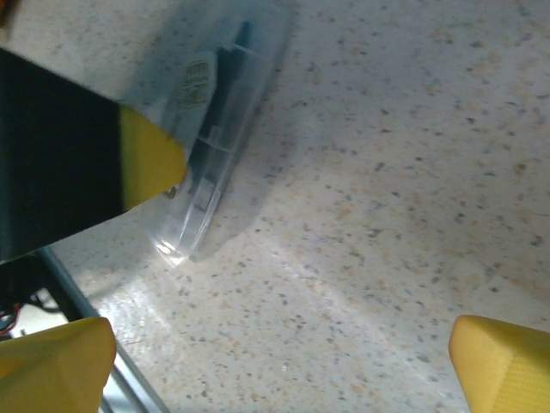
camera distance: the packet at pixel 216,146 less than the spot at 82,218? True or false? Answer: false
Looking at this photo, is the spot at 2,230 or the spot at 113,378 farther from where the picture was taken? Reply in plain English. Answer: The spot at 113,378, it's more distant.
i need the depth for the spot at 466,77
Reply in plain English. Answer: I'd say 12.0 centimeters.
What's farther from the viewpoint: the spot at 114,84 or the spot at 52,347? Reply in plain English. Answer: That's the spot at 114,84.
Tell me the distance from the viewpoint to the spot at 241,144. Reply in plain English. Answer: 17.1 centimeters.
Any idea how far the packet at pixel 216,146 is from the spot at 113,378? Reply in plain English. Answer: Approximately 17.7 centimeters.
